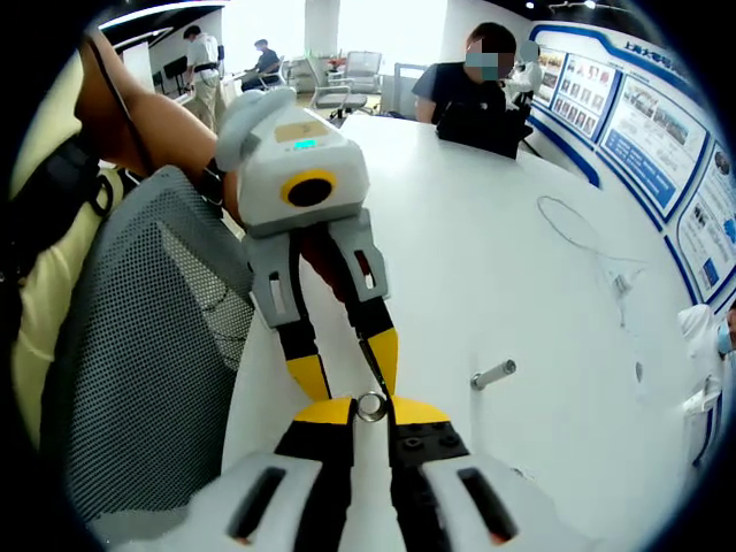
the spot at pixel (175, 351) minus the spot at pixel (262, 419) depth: 28 millimeters
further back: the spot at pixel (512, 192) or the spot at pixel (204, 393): the spot at pixel (512, 192)
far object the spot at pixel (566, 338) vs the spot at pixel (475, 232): the spot at pixel (475, 232)
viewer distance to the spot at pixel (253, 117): 92 millimeters
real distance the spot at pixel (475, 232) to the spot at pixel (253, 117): 307 millimeters
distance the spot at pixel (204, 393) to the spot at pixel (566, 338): 460 millimeters
